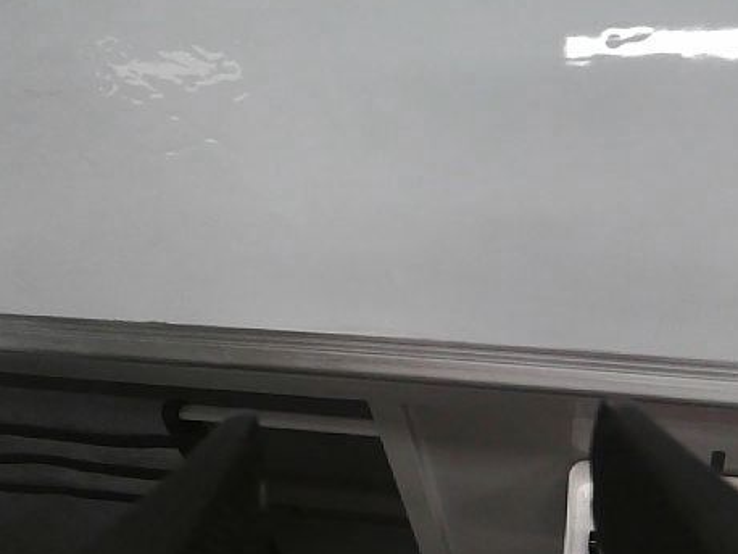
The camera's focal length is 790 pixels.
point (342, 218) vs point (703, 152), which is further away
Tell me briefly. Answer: It would be point (342, 218).
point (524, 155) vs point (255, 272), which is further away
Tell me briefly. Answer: It would be point (255, 272).
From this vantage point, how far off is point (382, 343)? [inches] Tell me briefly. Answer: 14.2 inches or so.
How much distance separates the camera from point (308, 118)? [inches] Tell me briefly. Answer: It's roughly 13.6 inches from the lens.
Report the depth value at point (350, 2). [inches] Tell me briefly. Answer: Estimated at 12.9 inches.
